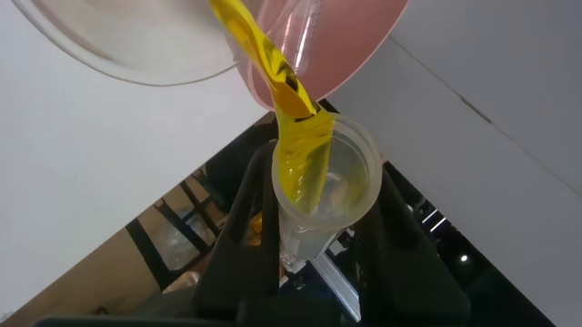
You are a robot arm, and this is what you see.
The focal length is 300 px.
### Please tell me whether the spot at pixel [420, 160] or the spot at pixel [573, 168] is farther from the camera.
It's the spot at pixel [420, 160].

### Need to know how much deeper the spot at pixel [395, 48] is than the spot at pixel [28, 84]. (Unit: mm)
237 millimeters.

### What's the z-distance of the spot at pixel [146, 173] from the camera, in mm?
Its depth is about 301 millimeters.

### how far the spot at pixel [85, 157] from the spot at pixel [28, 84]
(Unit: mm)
Straight line: 80 millimeters.

